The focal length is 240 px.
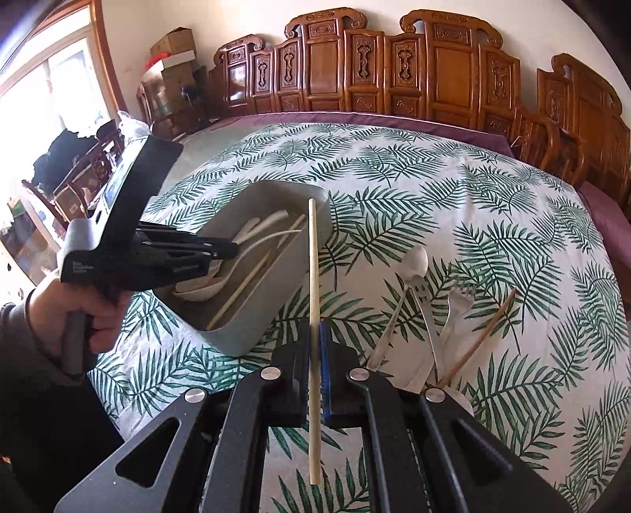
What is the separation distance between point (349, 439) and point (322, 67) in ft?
5.048

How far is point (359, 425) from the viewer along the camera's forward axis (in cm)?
6.7

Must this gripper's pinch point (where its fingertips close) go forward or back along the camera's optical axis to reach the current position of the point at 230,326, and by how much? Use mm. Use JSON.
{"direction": "forward", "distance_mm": 45}

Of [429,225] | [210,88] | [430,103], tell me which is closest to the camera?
[429,225]

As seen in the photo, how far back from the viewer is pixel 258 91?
1.310m

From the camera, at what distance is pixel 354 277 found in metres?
0.253

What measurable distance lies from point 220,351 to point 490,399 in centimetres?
24.7

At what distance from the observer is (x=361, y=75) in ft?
3.180

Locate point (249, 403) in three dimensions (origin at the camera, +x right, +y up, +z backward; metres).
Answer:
(-0.020, -0.042, -0.064)

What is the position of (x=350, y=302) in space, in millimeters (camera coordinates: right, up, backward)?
(35, -35, -234)

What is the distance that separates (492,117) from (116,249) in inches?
53.06

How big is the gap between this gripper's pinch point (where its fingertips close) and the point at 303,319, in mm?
101

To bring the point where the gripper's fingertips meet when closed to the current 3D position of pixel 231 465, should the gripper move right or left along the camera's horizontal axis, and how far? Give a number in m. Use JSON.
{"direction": "left", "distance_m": 0.021}

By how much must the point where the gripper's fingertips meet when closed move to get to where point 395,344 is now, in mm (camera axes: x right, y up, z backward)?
(71, -32, -69)

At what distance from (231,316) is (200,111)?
6.376 feet

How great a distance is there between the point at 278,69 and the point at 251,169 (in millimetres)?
1253

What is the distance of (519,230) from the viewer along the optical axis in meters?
0.260

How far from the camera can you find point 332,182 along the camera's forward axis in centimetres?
38.6

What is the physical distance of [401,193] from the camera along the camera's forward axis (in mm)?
344

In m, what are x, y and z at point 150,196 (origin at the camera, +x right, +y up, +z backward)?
(-0.107, 0.046, -0.128)

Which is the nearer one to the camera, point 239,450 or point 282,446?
point 239,450

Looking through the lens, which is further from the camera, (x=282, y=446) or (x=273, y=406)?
(x=282, y=446)

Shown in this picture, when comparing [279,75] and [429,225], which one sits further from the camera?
[279,75]

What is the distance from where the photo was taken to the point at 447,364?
6.91 inches

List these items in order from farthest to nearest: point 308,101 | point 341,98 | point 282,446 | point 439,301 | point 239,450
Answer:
point 308,101 → point 341,98 → point 439,301 → point 282,446 → point 239,450

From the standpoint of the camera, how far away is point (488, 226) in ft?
0.904

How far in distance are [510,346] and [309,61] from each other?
155.8cm
